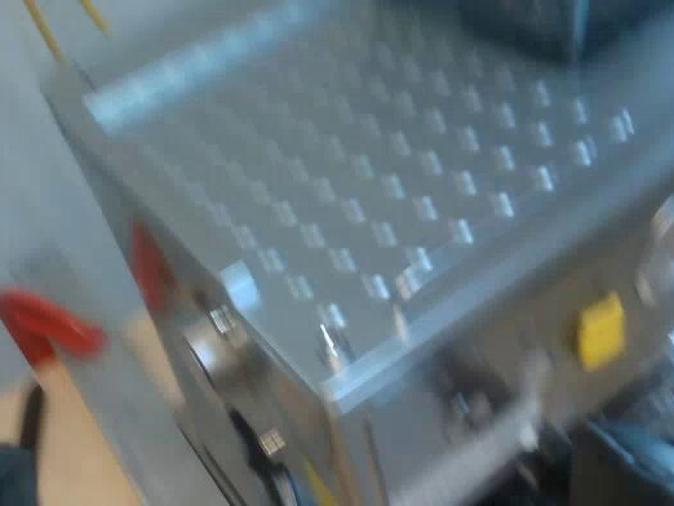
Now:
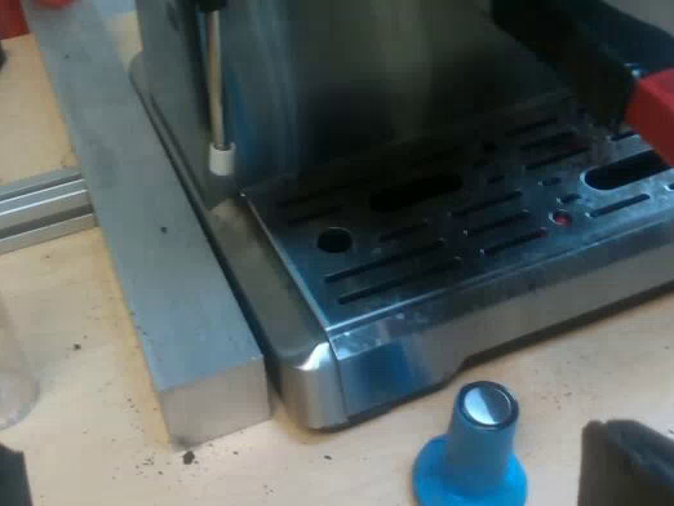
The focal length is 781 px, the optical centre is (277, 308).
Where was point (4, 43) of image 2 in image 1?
[42, 383]
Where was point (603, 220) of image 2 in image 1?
out of view
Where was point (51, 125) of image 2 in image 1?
[111, 471]
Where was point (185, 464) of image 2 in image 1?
out of view
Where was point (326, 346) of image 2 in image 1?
out of view
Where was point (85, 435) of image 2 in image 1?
out of view
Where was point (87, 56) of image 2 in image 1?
[135, 412]
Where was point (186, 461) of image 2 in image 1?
out of view
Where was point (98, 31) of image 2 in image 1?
[137, 378]
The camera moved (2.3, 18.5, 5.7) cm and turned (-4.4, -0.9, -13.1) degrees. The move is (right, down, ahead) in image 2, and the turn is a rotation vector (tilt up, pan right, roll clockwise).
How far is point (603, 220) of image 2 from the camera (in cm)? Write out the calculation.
Same point in image 1: out of view, so can't triangulate
Depth by eye ≈ 39.8 cm
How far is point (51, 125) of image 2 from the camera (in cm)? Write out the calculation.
Same point in image 1: (111, 471)
Lens distortion: small
With the camera's turn undone = (111, 471) rotated by (4.4, 0.9, 13.1) degrees = (100, 370)
Disparity in y = 370 − 125 = 245 px
Pixels from centre = 370 − 308 = 62 px
Depth = (focal length × move down − pixels from centre × move ahead) ÷ disparity = (781 × 18.5 − 62 × 5.7) ÷ 245 = (14448.5 − 353.4) ÷ 245 = 14095.1 ÷ 245 = 57.5 cm
